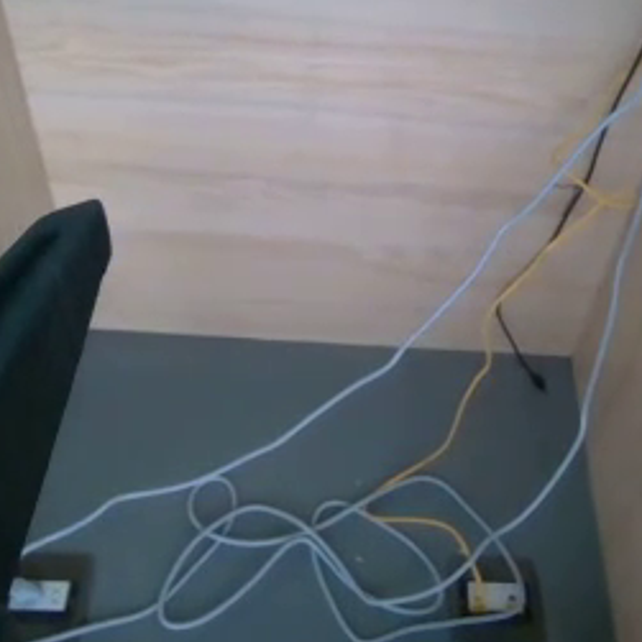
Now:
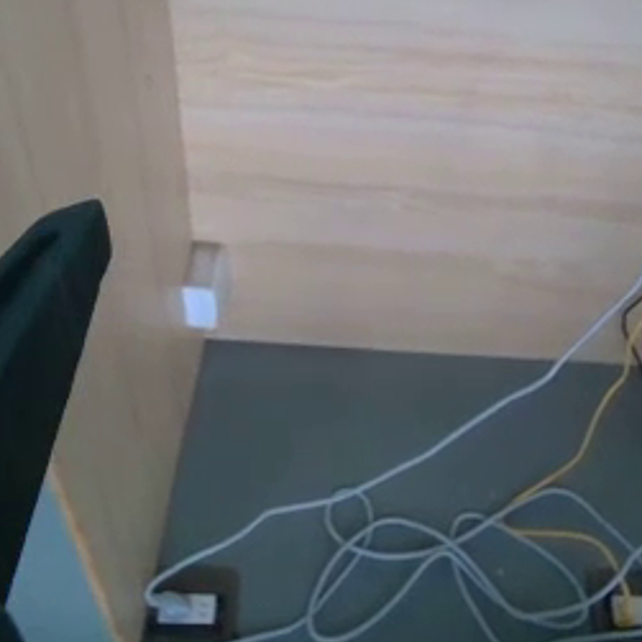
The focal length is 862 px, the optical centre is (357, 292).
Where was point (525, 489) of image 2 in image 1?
[392, 477]
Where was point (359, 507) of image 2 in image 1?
[223, 494]
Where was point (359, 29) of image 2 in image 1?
[187, 15]
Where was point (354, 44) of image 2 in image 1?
[185, 31]
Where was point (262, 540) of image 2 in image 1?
[121, 526]
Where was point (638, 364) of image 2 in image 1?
[514, 352]
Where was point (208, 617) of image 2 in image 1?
[59, 603]
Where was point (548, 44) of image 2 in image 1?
[378, 29]
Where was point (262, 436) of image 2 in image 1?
[133, 423]
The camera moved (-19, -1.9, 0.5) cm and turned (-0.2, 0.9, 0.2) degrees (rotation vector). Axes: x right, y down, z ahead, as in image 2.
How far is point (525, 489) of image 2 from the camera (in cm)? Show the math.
Same point in image 1: (392, 477)
Lens distortion: small
Without the rotation = (392, 477) rotated by (0.2, -0.9, -0.2) degrees = (379, 474)
Parallax in x = 379 − 525 = -146 px
Pixels from centre = 379 − 357 = 22 px
Depth = (focal length × move right − pixels from centre × move ahead) ÷ parallax = (862 × (-19) − 22 × 0.5) ÷ (-146) = (-16378 − 11) ÷ (-146) = -16389 ÷ (-146) = 112.3 cm
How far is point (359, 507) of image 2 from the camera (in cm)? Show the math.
Same point in image 1: (223, 494)
Lens distortion: small
Without the rotation = (223, 494) rotated by (0.2, -0.9, -0.2) degrees = (210, 492)
Parallax in x = 210 − 359 = -149 px
Pixels from centre = 210 − 357 = -147 px
Depth = (focal length × move right − pixels from centre × move ahead) ÷ parallax = (862 × (-19) − (-147) × 0.5) ÷ (-149) = (-16378 − (-73.5)) ÷ (-149) = -16304.5 ÷ (-149) = 109.4 cm
